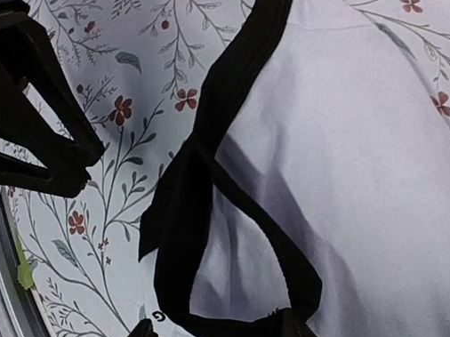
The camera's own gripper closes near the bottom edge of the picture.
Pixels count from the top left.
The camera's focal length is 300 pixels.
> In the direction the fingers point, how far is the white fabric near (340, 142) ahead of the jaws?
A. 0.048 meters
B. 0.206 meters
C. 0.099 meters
A
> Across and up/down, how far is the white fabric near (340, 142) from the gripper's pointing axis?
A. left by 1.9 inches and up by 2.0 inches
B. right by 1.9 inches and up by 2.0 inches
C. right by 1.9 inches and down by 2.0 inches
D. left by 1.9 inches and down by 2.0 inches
B
